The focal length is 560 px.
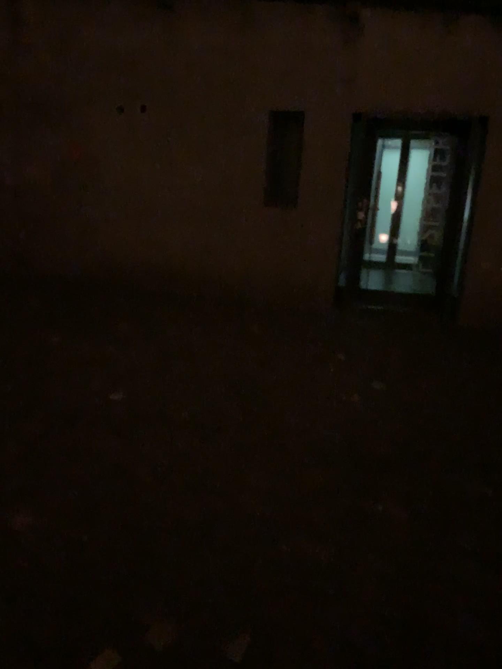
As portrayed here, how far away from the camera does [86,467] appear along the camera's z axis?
265 centimetres

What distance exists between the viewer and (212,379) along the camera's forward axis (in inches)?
148

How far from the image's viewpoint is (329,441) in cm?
300

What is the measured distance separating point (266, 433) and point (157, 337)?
1.72 meters

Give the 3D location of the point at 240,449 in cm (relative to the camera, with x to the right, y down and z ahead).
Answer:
(-5, 63, 288)

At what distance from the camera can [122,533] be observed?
2207mm

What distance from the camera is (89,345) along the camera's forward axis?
13.9 ft

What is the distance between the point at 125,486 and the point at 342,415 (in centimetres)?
138

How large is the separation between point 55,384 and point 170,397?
0.74 m

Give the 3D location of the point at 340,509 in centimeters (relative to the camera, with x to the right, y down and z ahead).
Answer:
(39, 79, 242)

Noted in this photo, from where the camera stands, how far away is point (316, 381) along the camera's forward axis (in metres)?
3.80

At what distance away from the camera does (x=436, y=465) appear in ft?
9.20

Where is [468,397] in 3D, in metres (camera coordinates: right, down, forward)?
(1.42, 0.46, 3.65)

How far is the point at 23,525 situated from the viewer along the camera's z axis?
2.23 meters

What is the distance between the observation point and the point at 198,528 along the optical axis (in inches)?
89.0
